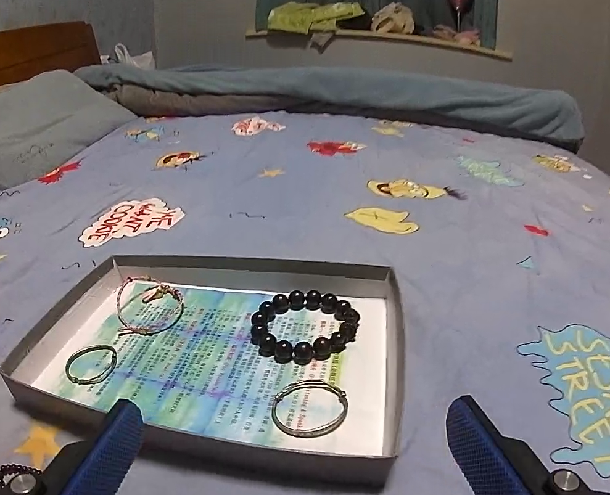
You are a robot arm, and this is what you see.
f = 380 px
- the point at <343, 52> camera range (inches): 82.4
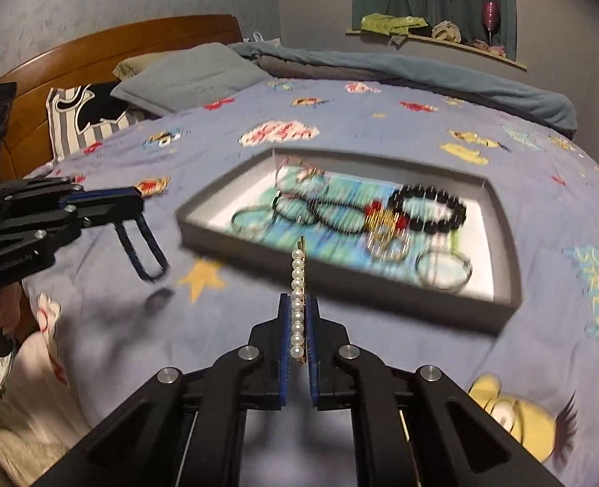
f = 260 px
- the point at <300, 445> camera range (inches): 4.6
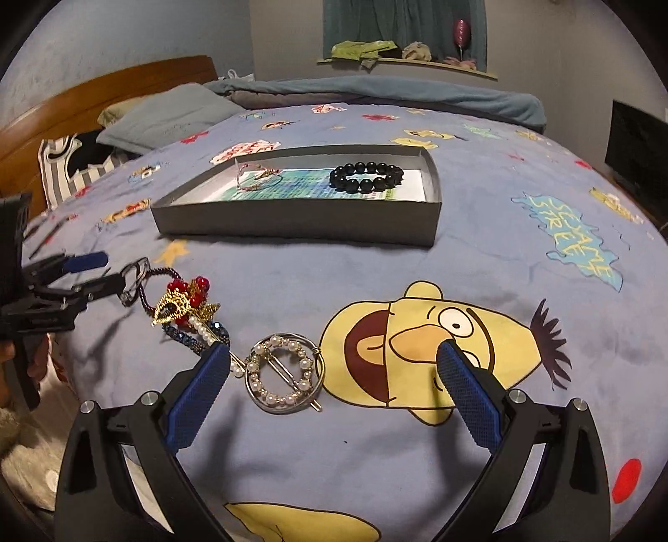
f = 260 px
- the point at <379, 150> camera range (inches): 12.3
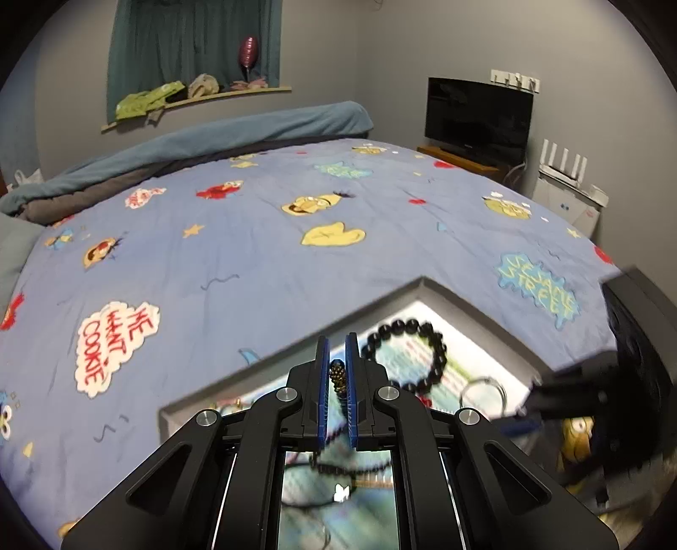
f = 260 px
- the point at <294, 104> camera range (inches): 74.3
